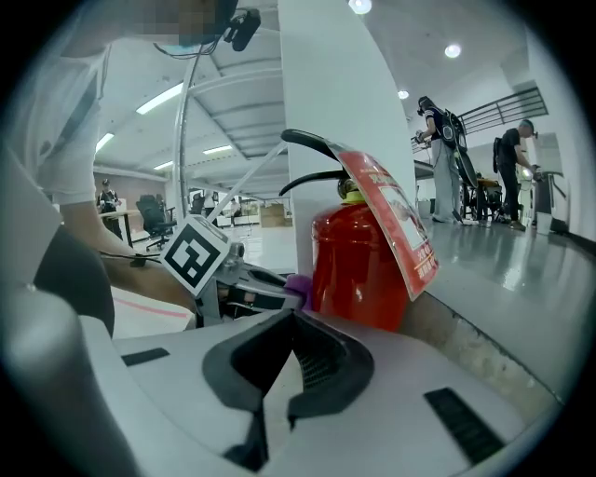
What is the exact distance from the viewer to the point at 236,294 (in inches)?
6.21

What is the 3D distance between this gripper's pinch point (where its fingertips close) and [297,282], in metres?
0.10

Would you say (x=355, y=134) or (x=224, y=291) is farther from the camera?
(x=355, y=134)

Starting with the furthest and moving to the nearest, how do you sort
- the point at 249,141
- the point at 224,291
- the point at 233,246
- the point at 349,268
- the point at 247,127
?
the point at 249,141 > the point at 247,127 > the point at 233,246 > the point at 224,291 > the point at 349,268

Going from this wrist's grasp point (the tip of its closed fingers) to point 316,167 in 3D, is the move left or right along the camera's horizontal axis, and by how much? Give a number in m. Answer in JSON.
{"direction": "right", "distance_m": 0.040}

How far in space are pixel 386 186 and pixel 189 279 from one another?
21.1cm

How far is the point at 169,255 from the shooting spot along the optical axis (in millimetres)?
123

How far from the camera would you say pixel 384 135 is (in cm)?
20.0

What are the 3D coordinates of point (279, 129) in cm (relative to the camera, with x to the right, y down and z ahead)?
(-11.4, -79.6, 86.2)

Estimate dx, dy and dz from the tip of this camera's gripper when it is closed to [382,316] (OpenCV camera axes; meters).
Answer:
(0.102, 0.031, 0.022)

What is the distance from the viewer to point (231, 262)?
0.17m

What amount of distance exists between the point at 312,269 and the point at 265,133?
43.12 inches

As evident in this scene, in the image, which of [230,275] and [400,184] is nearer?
[230,275]

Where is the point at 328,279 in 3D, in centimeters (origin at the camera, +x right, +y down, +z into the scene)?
(3.3, 4.0, 13.5)

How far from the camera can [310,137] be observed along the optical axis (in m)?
0.12

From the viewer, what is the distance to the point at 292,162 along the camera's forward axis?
0.20 m

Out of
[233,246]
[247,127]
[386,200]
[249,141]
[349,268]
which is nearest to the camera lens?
[386,200]

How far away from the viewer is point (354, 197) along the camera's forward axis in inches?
5.46

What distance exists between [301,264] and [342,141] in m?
0.22

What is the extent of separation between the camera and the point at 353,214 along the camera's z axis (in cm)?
11.6

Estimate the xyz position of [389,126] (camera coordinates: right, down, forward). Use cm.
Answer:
(18.1, -21.8, 19.5)

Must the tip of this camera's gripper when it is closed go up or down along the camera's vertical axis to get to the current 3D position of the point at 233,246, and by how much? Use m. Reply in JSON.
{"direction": "up", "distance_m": 0.043}

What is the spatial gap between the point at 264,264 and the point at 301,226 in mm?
423

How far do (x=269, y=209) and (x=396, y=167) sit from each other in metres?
2.06

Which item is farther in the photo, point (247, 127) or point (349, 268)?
point (247, 127)

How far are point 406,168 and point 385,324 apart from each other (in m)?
0.27

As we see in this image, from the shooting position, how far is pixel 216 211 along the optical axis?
45.1 cm
